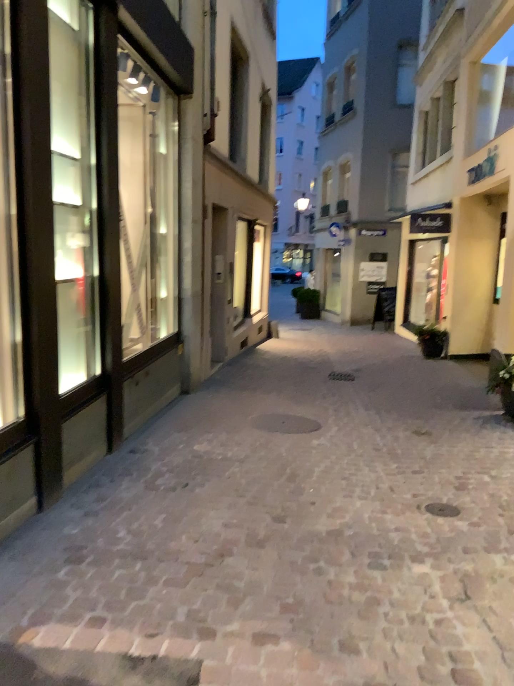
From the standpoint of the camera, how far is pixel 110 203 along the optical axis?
3.94 m

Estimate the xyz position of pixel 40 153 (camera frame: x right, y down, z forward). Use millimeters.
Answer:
(-1094, -925, 2881)

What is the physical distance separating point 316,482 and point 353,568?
1.10 meters

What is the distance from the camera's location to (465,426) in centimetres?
488

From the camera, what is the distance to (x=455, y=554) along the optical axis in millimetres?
2812

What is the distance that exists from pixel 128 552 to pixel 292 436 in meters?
2.21

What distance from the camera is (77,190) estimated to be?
11.1ft

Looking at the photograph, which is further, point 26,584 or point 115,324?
point 115,324

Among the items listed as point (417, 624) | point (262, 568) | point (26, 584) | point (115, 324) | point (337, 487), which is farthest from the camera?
point (115, 324)

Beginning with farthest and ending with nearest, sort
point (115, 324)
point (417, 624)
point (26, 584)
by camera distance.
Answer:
point (115, 324)
point (26, 584)
point (417, 624)

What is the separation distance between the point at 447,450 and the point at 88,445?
104 inches

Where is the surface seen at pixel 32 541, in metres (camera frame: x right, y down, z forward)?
(-1.07, 0.99, 2.73)

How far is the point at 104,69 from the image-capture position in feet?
12.7

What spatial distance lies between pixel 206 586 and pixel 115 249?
2.51 m

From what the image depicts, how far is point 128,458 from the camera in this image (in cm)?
403

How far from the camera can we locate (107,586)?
236cm

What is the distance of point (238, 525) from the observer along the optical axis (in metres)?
3.03

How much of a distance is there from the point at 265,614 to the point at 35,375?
1.68 m

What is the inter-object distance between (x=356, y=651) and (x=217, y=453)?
2290 mm

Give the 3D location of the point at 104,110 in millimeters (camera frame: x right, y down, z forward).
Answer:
(-1027, -1527, 3852)

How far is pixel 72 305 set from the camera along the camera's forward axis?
330 cm

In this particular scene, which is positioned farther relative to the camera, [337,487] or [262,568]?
[337,487]

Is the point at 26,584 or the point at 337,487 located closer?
the point at 26,584
